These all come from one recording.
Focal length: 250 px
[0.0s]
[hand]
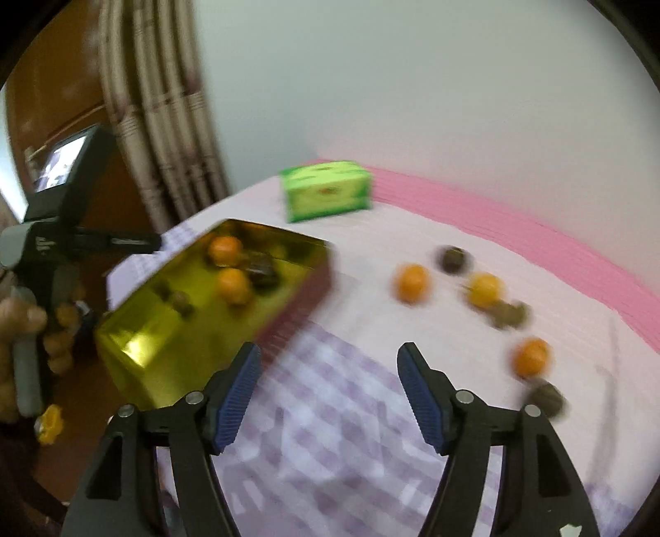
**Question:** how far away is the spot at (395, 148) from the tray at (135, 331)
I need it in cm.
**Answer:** approximately 56.9 centimetres

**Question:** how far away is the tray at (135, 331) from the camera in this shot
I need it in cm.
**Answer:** approximately 23.7 centimetres

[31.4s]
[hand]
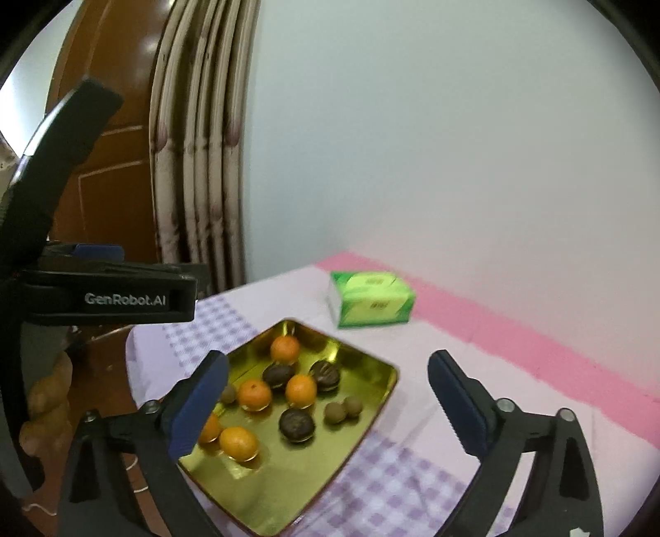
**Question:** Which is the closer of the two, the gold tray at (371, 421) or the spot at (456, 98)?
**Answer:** the gold tray at (371, 421)

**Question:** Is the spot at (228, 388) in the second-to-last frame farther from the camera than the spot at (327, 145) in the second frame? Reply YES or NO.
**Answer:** NO

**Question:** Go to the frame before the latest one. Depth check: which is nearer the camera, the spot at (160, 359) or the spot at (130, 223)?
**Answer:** the spot at (160, 359)

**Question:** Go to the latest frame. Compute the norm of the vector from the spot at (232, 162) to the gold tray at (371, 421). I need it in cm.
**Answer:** approximately 115.2 centimetres

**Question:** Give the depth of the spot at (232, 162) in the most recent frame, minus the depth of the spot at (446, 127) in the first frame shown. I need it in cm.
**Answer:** 63.6 centimetres

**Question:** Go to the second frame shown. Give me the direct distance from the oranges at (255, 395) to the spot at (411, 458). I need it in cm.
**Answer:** approximately 18.4 centimetres

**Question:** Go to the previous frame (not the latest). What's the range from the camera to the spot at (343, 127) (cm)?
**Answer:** approximately 53.7 centimetres

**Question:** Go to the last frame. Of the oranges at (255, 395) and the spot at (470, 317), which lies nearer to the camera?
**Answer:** the oranges at (255, 395)

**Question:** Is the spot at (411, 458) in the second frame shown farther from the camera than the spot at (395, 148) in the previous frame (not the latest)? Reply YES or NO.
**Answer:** NO

